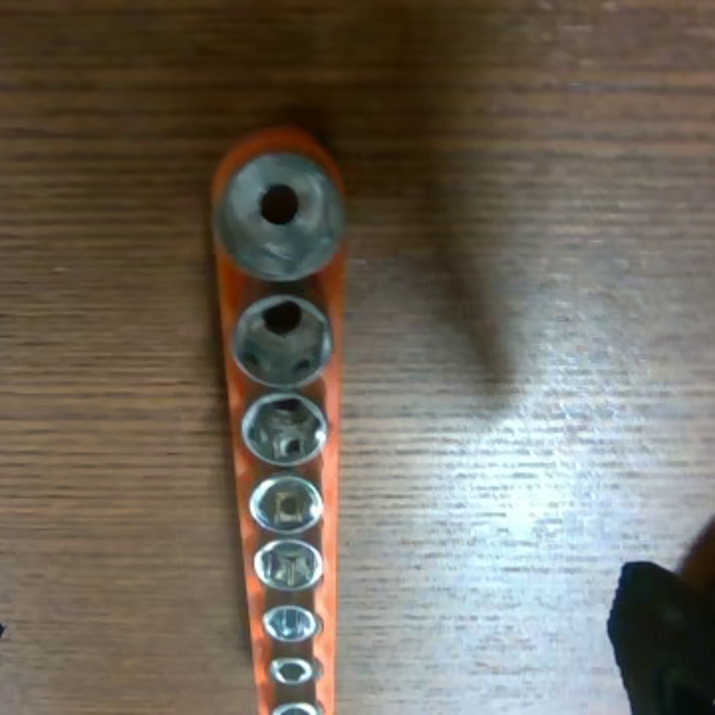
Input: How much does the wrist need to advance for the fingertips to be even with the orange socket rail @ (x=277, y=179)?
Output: 7 mm
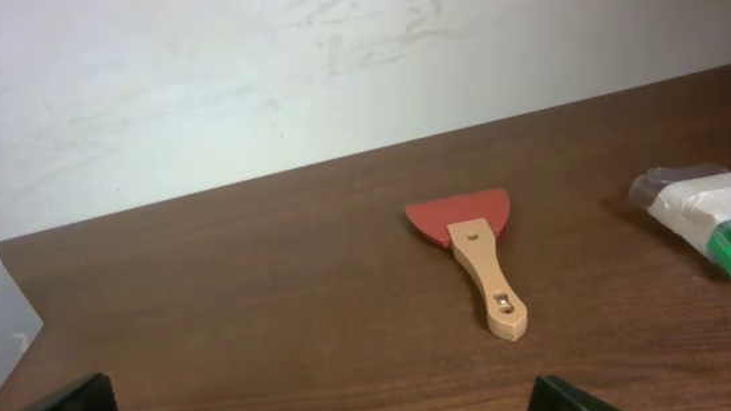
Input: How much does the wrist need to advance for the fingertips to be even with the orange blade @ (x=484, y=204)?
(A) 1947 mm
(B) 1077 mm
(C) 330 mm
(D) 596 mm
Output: (C) 330 mm
